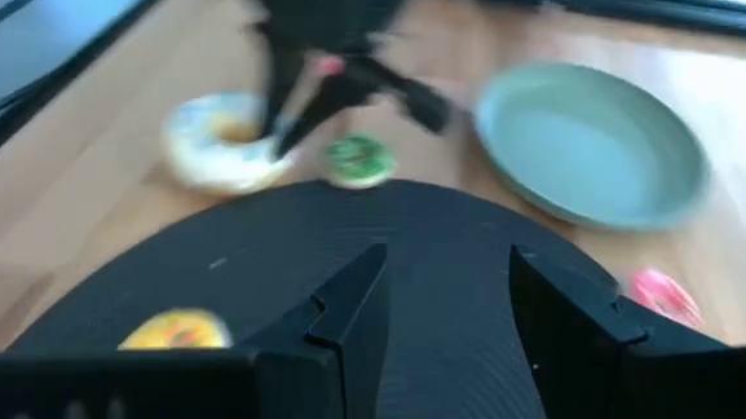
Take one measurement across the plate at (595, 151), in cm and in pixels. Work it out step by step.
Physical size ≈ 18.0 cm
Edges: (483, 94), (697, 201)
Size in pixels = sqrt((697 - 483)^2 + (201 - 94)^2) = 239 px
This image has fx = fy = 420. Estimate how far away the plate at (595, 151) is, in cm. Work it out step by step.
Depth = focal length * physical size / size in pixels = 420 * 18.0 / 239 = 31.6 cm
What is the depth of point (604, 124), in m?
0.365
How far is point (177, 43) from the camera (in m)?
0.378
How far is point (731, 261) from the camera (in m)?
0.286
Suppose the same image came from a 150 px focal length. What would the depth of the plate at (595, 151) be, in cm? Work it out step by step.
Depth = focal length * physical size / size in pixels = 150 * 18.0 / 239 = 11.3 cm
